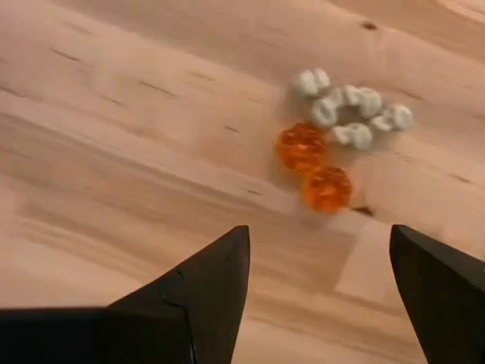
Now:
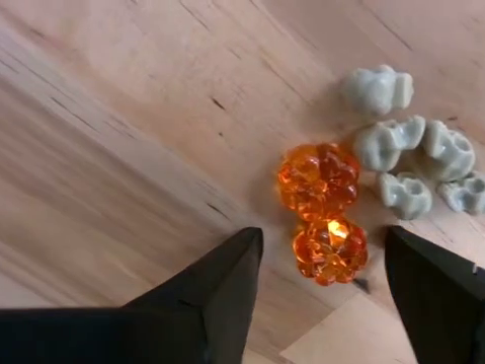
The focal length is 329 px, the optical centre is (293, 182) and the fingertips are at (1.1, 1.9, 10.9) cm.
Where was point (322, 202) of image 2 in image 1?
[307, 158]
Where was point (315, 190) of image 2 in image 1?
[300, 152]
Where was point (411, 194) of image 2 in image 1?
[353, 130]
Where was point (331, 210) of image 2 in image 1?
[314, 161]
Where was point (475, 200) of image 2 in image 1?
[393, 119]
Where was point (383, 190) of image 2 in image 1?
[336, 135]
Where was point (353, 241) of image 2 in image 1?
[336, 175]
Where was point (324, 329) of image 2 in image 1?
[356, 256]
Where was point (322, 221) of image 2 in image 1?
[311, 168]
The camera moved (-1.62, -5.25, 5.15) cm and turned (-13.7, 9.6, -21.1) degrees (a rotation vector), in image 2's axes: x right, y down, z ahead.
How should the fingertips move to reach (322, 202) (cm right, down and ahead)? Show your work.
Match in image 1: (307, 158)
Lens distortion: small
Without the rotation = (307, 158) rotated by (13.7, -9.6, 21.1) degrees = (275, 74)
Disparity in y = 74 - 202 = -128 px
Pixels from centre = 74 - 182 = -108 px
Depth = (focal length · move down - pixels from centre · move ahead) / disparity = (329 · (-5.25) - (-108) · 5.15) / (-128) = (-1727.25 - (-556.2)) / (-128) = -1171.05 / (-128) = 9.1 cm
Right of the camera = (x - centre x) · depth / focal length = (322 - 293) · 9.1 / 329 = 0.8 cm
Down from the camera = (y - centre y) · depth / focal length = (202 - 182) · 9.1 / 329 = 0.6 cm
Offset = (right, down, depth) - fingertips = (0.8, 0.6, 9.1) - (1.1, 1.9, 10.9) = (-0.3, -1.3, -1.8) cm
Is that point where the fingertips would close? no
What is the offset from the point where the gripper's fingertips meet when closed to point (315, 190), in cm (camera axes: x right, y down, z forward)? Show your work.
Match in image 1: (300, 152)
Lens distortion: small
Without the rotation = (300, 152) rotated by (13.7, -9.6, 21.1) degrees = (271, 65)
Disparity in y = 65 - 190 = -125 px
Pixels from centre = 65 - 182 = -117 px
Depth = (focal length · move down - pixels from centre · move ahead) / disparity = (329 · (-5.25) - (-117) · 5.15) / (-125) = (-1727.25 - (-602.55)) / (-125) = -1124.7 / (-125) = 9.0 cm
Right of the camera = (x - centre x) · depth / focal length = (315 - 293) · 9.0 / 329 = 0.6 cm
Down from the camera = (y - centre y) · depth / focal length = (190 - 182) · 9.0 / 329 = 0.2 cm
Offset = (right, down, depth) - fingertips = (0.6, 0.2, 9.0) - (1.1, 1.9, 10.9) = (-0.5, -1.7, -1.9) cm
Is that point where the fingertips would close? no
